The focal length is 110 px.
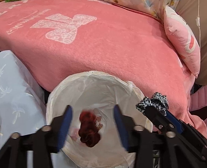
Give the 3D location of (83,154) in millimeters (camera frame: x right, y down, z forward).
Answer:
(-38, 148, 193)

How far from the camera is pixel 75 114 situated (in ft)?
1.29

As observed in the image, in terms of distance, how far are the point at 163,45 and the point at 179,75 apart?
0.17m

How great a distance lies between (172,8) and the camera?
0.55 m

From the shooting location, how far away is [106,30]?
1.365 feet

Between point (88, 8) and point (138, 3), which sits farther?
point (138, 3)

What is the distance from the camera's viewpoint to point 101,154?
8.34 inches

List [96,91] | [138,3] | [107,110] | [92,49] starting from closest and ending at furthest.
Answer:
[92,49]
[96,91]
[107,110]
[138,3]

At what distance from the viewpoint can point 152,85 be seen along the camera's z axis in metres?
0.31

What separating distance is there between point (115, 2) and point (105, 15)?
338 mm

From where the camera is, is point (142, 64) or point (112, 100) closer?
point (142, 64)

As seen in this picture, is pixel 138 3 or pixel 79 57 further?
pixel 138 3

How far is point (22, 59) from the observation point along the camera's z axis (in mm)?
357

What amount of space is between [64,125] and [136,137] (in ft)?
0.20

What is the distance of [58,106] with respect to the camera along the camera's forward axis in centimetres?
26.1

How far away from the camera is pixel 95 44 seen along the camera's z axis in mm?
350

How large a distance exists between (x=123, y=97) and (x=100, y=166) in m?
0.21

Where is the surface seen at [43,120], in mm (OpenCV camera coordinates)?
(-135, 85, 218)

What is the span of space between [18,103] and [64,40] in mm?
240

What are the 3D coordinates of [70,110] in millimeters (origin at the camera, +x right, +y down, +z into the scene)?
(-35, 29, 113)

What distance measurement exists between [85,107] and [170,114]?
33.7 centimetres

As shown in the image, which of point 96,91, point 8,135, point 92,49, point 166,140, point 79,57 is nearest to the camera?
point 166,140

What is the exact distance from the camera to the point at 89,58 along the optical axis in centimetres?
30.6
